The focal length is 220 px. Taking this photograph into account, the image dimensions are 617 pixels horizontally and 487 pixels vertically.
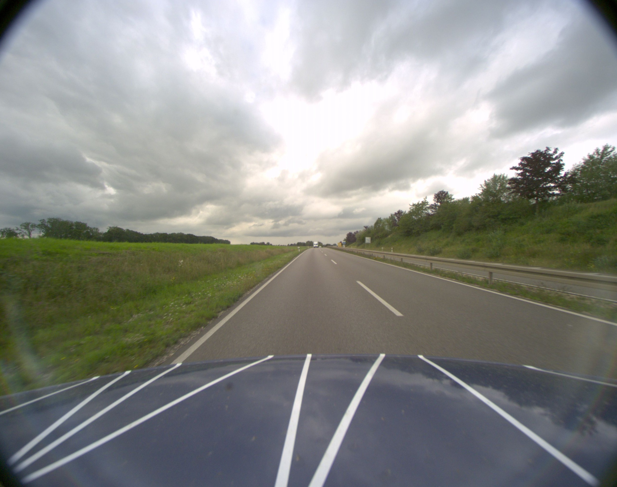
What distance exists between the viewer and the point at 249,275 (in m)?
11.5

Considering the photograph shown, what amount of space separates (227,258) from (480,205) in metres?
36.2

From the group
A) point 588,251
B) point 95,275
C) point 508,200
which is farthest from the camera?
point 508,200

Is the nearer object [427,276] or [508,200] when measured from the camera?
[427,276]

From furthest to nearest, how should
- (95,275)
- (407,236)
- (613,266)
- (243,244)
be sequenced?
(407,236)
(243,244)
(613,266)
(95,275)

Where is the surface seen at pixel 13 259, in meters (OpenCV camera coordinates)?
(-8.09, 0.36, 5.92)

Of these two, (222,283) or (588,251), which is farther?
(588,251)

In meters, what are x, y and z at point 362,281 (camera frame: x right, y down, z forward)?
(2.23, 1.50, 9.08)

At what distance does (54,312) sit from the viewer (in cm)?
494

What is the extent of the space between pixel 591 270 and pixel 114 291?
25971 mm

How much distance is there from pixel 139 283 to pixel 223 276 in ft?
16.2

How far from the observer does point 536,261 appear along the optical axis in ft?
61.2

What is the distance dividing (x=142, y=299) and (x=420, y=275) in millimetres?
11134

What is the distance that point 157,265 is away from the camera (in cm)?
1001

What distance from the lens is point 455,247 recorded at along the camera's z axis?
3126 cm

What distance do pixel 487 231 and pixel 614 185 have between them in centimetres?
1135

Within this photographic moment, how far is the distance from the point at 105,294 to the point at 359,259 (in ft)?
60.5

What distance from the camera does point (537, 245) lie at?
20.2 m

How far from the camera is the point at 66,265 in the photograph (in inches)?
221

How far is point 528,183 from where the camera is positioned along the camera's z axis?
27.1 meters

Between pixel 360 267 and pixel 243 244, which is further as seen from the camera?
pixel 243 244

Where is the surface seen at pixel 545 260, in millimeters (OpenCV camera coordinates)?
(19860, 1268, 18230)

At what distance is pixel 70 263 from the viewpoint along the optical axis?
6.89 meters
